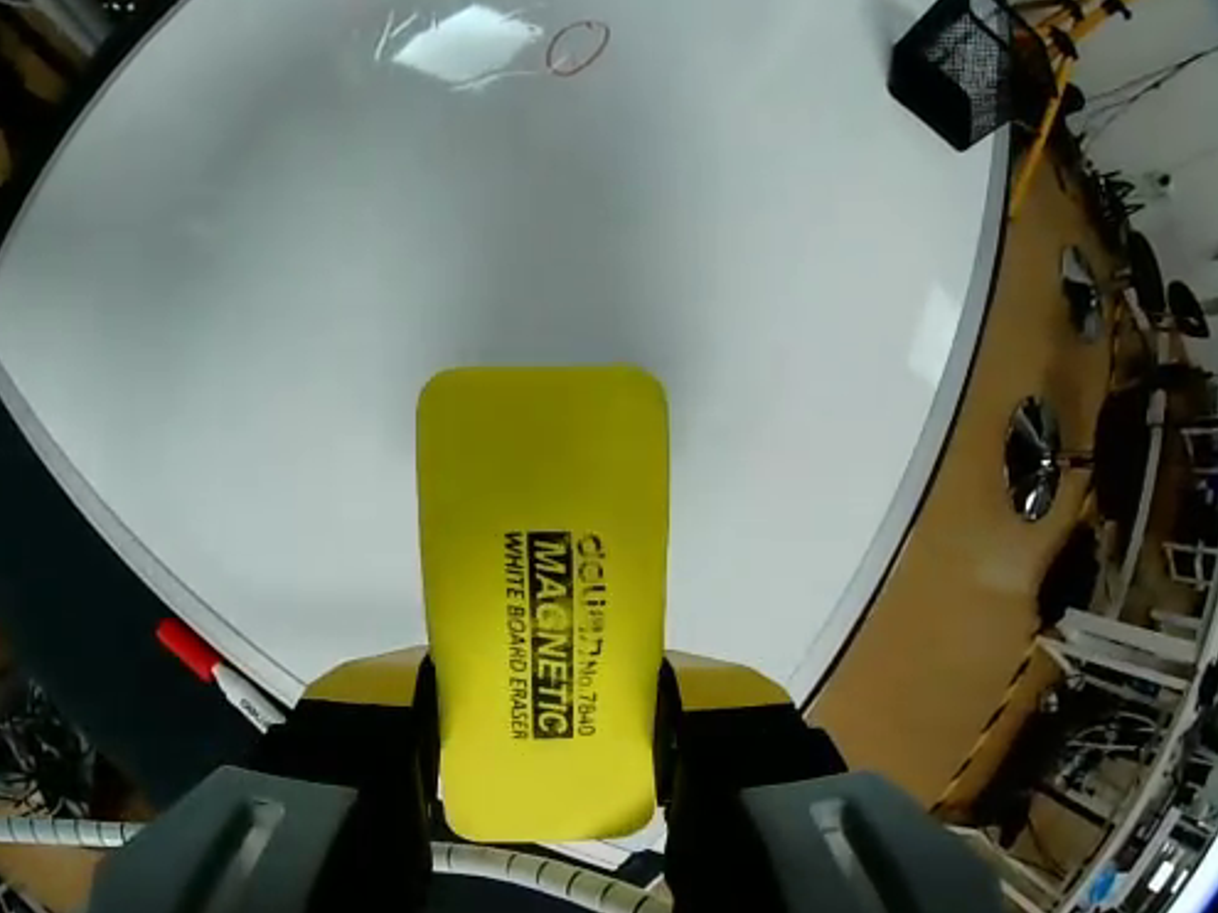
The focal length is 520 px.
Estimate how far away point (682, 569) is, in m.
0.211
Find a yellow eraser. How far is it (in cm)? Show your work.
Location: (542, 458)
Edges: (426, 604), (663, 604)
Apparent size = 663 - 426 = 237 px
True size ≈ 4.3 cm
Depth = focal length × true size / apparent size = 520 × 4.3 / 237 = 9.4 cm
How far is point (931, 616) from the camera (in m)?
0.222
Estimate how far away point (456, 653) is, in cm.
8.8
